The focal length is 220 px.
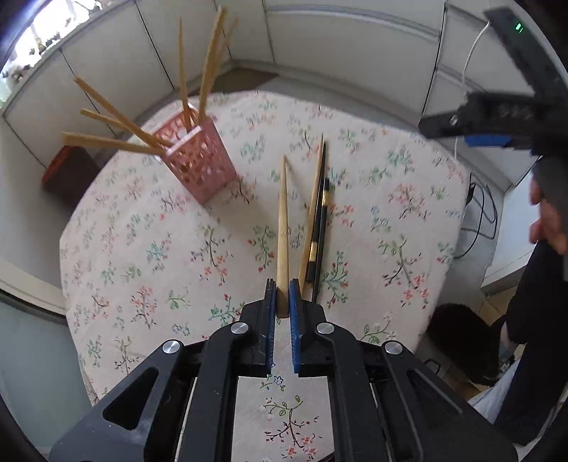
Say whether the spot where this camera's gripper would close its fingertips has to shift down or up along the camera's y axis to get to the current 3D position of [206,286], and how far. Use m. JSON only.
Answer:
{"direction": "down", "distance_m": 0.024}

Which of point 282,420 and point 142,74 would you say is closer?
point 282,420

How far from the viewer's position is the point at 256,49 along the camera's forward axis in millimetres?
816

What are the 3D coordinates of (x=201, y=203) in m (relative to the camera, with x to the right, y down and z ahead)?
(-0.109, -0.038, 0.273)

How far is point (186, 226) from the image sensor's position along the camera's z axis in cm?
26.2

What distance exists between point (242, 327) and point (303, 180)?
222 millimetres

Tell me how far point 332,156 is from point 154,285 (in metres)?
0.286

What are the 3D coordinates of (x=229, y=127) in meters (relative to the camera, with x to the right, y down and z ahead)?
(-0.095, -0.182, 0.341)

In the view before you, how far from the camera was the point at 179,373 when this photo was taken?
0.165 feet

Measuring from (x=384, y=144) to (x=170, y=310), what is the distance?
35.9 centimetres

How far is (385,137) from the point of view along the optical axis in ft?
0.939

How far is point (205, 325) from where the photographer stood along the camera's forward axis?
8.08 inches

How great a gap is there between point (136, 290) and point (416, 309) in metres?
0.330

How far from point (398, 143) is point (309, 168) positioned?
14.8cm

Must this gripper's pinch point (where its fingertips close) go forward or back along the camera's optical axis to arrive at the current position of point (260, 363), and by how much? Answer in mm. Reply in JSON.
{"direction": "back", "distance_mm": 71}

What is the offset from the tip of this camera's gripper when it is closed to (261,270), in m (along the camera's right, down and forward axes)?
(-0.024, 0.005, 0.094)

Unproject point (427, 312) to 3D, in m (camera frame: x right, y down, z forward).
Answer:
(0.148, 0.082, 0.180)

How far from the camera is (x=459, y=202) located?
226 mm

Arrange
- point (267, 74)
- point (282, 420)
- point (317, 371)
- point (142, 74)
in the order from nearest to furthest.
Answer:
point (317, 371) < point (282, 420) < point (142, 74) < point (267, 74)

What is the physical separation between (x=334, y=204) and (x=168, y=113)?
0.429m

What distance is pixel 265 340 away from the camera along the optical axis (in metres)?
0.069

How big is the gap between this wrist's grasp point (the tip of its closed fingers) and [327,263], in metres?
0.100

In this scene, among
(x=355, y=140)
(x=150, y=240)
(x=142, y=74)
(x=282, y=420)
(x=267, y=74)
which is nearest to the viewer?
(x=282, y=420)

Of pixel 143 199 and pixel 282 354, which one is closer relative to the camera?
pixel 282 354

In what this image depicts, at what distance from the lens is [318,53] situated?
646mm

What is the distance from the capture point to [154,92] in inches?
32.35

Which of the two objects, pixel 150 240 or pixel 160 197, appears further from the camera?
pixel 160 197
